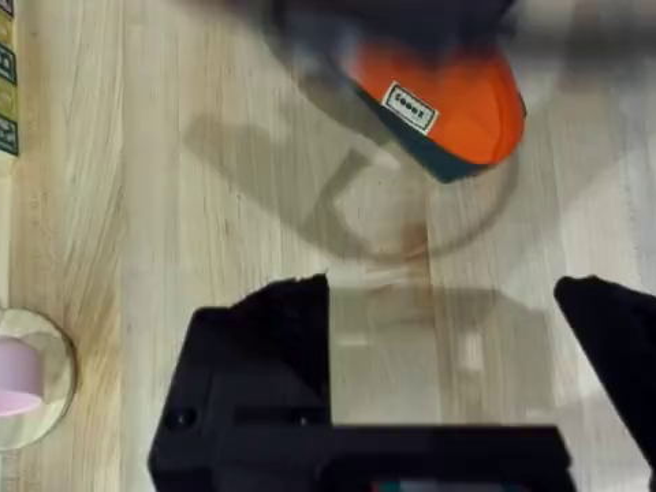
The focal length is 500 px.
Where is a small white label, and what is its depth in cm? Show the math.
Pixel: (403, 103)
Endpoints: (387, 92), (432, 123)
Apparent size = √((432 − 387)² + (123 − 92)²) = 55 px
Real size ≈ 3.6 cm
Distance from the camera = focal length × real size / apparent size = 500 × 3.6 / 55 = 32.7 cm
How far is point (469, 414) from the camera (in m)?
0.335
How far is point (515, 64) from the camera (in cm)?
36.4
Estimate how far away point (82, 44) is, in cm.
40.2
